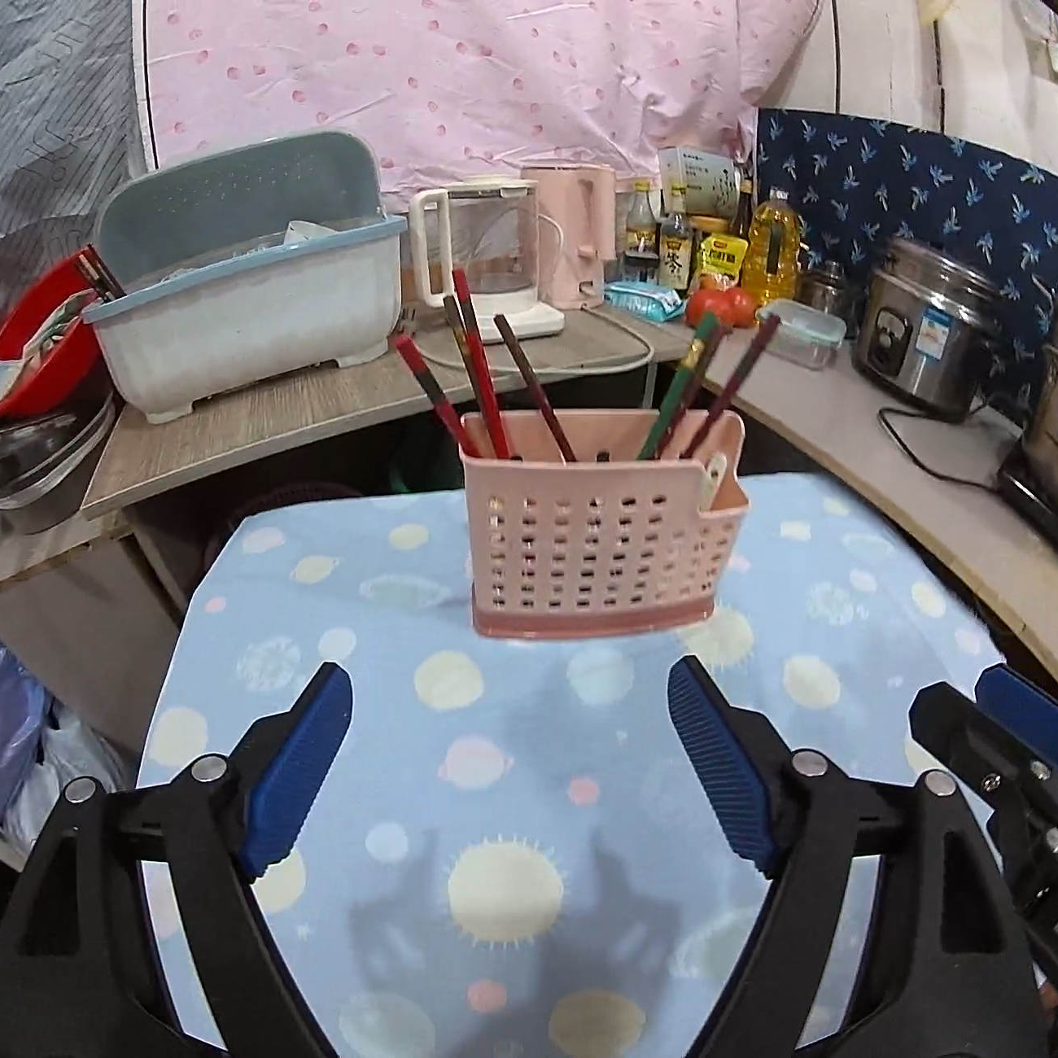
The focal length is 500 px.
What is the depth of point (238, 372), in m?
0.512
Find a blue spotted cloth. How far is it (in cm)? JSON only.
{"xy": [512, 872], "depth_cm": 22.3}
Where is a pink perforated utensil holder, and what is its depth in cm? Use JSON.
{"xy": [584, 548], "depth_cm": 30.1}
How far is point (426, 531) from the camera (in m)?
0.440
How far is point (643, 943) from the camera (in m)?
0.186
